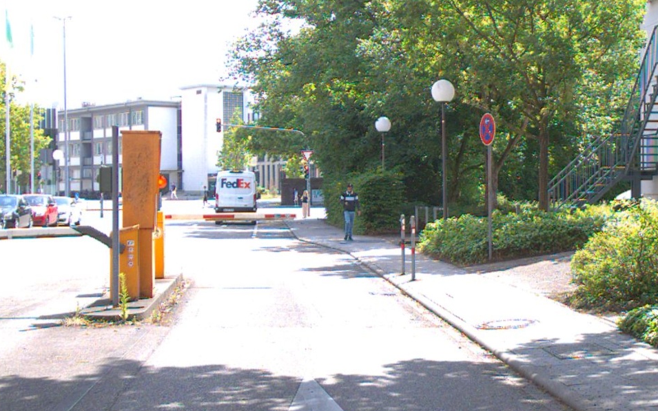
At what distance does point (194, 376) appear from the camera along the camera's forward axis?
29.8 feet

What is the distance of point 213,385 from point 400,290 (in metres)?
9.21

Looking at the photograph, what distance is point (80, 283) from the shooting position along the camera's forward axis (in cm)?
1841

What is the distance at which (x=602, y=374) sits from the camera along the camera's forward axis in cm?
873

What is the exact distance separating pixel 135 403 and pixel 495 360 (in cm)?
353

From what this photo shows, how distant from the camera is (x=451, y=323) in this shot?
13.0 m

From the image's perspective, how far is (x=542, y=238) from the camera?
70.6ft

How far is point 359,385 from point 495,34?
1977 centimetres

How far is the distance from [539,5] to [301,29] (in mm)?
35570

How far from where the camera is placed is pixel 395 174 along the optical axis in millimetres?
38826

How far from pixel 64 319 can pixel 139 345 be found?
2.67 metres

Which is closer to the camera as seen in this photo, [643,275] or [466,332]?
[466,332]

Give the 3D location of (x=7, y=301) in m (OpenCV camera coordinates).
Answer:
(-4.37, 1.24, 15.59)

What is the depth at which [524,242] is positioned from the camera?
70.5ft

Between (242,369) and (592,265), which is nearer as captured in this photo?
(242,369)

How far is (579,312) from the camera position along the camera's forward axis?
12901 mm

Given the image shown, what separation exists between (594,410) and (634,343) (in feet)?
10.1

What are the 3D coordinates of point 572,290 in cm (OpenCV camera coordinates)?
(335, 111, 1511)

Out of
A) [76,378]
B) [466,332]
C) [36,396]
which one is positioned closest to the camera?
[36,396]

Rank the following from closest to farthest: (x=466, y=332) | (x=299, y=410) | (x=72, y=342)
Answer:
(x=299, y=410) → (x=72, y=342) → (x=466, y=332)

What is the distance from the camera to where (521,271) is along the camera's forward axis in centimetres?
1895

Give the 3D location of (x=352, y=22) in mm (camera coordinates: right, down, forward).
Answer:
(961, -7189, 45769)

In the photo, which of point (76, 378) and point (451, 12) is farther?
point (451, 12)
